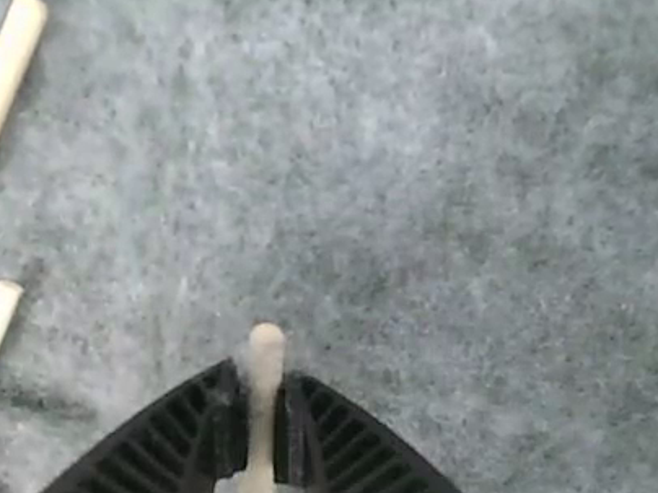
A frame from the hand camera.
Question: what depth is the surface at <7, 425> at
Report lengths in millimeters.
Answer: Around 135 millimeters.

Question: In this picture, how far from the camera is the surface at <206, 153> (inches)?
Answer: The camera is 5.1 inches from the surface at <206, 153>.

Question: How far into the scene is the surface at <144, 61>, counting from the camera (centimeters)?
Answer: Its depth is about 12.7 centimeters.

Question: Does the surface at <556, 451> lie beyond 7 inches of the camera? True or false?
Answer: false

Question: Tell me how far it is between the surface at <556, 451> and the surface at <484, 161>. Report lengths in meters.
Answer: About 0.053 meters apart.

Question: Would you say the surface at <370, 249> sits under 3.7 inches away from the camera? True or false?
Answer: false

